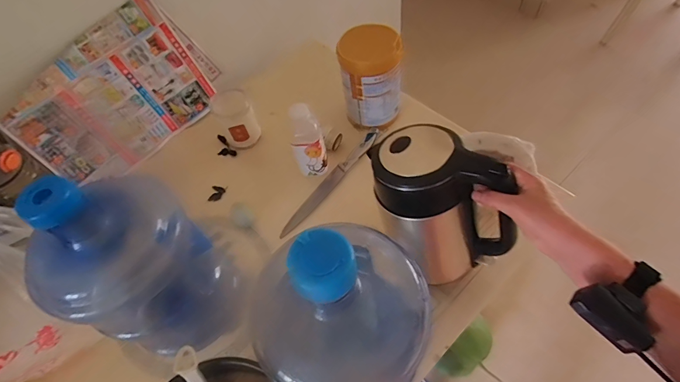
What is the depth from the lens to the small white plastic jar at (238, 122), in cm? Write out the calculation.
Edges: (222, 91), (253, 145)
True span across the view ≈ 14.3 cm
Span in the image = √((253 − 222)² + (145 − 91)²) = 62 px
Focal length ≈ 380 px
Distance = focal length × true span / span in the image = 380 × 14.3 / 62 = 87.6 cm
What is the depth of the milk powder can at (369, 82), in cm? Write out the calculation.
Edges: (367, 23), (367, 129)
True span across the view ≈ 22.9 cm
Span in the image = 129 − 23 = 106 px
Distance = focal length × true span / span in the image = 380 × 22.9 / 106 = 82.1 cm
